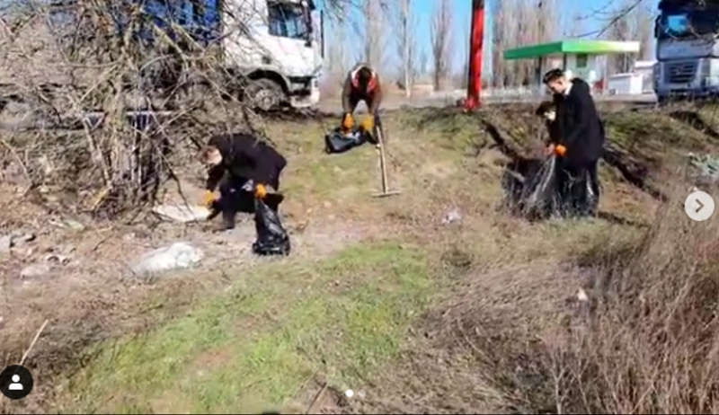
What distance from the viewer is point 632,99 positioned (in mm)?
16938

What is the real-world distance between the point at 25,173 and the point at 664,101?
11.5 m

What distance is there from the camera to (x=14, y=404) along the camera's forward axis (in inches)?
114

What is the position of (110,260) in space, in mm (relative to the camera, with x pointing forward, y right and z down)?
(5598, -2206, 467)

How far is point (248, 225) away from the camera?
6.39 m

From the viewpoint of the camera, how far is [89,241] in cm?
602

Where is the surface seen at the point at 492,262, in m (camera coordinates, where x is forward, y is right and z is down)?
(4.88, 1.03, 0.43)

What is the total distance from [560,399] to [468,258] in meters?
2.46

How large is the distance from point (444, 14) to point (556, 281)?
94.9ft

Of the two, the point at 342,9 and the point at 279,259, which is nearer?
the point at 279,259

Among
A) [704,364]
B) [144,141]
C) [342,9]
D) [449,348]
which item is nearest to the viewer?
[704,364]

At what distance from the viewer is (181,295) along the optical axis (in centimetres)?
456

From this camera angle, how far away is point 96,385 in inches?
126

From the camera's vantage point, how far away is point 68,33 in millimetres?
6246

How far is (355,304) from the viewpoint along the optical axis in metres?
4.32

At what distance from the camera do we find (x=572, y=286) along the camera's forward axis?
404 cm

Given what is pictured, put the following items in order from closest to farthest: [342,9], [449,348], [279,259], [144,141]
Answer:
1. [449,348]
2. [279,259]
3. [144,141]
4. [342,9]

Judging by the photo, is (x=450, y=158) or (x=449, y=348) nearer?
(x=449, y=348)

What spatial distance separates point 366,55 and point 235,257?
76.9ft

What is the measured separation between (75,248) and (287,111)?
18.0 ft

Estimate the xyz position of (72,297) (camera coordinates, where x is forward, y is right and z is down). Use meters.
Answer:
(4.62, -2.11, 0.66)

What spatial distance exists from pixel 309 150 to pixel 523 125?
3.26 meters

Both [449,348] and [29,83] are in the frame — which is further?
[29,83]
